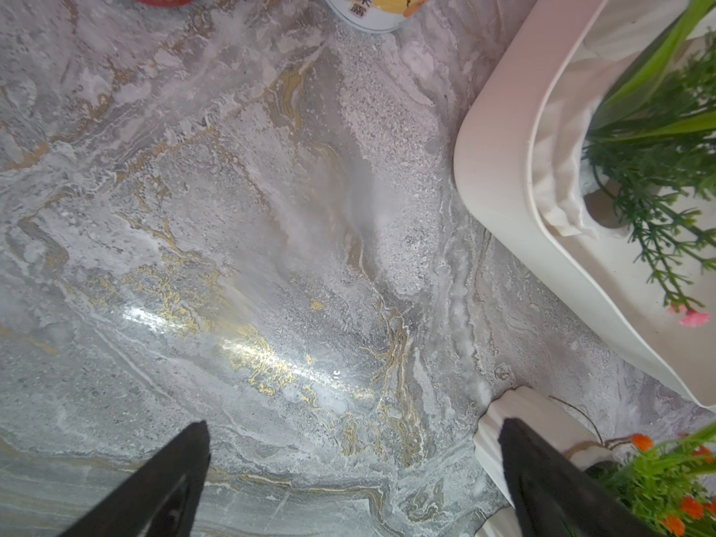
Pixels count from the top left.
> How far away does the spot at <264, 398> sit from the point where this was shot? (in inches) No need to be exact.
8 inches
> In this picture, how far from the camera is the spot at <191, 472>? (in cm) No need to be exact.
9 centimetres
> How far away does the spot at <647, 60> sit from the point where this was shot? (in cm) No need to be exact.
11 centimetres
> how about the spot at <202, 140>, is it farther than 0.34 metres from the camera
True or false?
false
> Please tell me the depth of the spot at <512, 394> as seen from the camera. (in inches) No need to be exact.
12 inches
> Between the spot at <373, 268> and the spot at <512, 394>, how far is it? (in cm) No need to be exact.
19 centimetres
